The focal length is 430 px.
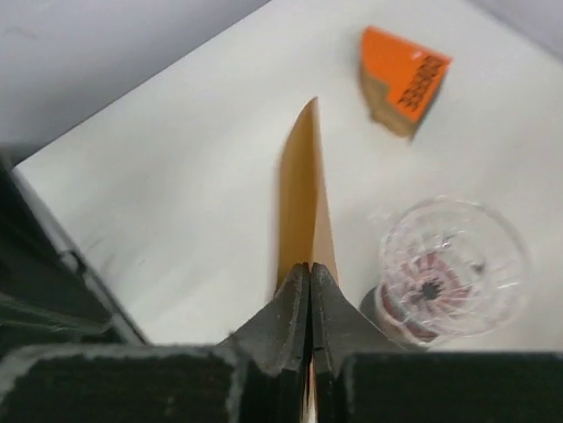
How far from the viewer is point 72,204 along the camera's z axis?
1.869 ft

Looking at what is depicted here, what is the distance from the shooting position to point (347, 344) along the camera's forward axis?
0.259 feet

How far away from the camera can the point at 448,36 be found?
26.16 inches

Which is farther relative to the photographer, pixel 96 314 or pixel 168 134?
pixel 168 134

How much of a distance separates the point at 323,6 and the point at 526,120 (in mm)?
365

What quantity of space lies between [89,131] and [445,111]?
0.502 metres

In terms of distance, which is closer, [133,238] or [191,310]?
[191,310]

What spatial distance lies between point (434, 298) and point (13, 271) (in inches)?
12.28

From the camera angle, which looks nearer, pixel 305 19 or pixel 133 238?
pixel 133 238

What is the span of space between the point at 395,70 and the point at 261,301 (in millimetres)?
345

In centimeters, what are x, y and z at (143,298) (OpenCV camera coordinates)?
(-16.1, 10.2, 51.0)

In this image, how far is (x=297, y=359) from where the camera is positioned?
73 mm

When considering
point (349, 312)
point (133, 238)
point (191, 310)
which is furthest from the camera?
point (133, 238)

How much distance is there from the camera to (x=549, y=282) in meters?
0.487

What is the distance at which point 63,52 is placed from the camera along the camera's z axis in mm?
592

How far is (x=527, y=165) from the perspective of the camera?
55.8 centimetres

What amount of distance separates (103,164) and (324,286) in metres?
0.544

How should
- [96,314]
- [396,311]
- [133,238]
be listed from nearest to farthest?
1. [96,314]
2. [396,311]
3. [133,238]

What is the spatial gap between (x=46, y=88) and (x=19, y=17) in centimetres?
10.2

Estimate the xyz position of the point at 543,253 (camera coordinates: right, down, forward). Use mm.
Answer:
(324, 51, 503)

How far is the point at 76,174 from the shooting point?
589 mm

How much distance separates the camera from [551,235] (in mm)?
512

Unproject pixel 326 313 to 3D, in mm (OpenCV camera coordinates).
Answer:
(10, 23, 96)
